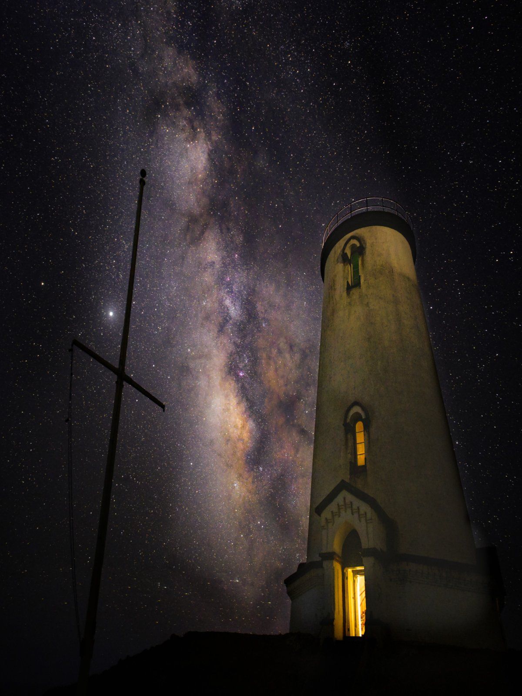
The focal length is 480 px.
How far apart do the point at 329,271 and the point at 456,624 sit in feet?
44.6

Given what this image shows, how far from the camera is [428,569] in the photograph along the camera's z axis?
13.0 m

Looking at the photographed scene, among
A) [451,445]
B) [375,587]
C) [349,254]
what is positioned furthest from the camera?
[349,254]

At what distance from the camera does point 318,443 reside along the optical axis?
17.2m

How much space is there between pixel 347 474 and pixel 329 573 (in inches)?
119

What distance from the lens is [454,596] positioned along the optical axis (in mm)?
12977

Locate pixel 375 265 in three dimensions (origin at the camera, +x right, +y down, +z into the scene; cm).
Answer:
(449, -324, 1883)

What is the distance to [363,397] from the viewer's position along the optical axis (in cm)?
1625

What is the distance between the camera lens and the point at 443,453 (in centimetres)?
1521

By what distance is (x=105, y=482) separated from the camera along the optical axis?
998 cm

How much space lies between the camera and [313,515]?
1588 centimetres

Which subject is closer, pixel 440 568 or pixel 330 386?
pixel 440 568

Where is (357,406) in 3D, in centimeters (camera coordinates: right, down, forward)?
(325, 198, 1617)

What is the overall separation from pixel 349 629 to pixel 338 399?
701 cm

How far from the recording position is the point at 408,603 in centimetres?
1263

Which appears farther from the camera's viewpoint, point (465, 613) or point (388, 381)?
point (388, 381)

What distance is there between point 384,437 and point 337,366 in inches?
137

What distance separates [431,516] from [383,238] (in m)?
10.9

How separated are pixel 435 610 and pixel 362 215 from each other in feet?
48.1

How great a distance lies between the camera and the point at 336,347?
1814cm

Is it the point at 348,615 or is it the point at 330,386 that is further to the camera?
the point at 330,386

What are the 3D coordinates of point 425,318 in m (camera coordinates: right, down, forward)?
(6.38, -1.14, 18.69)

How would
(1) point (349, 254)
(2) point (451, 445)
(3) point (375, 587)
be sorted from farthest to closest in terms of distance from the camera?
(1) point (349, 254) > (2) point (451, 445) > (3) point (375, 587)
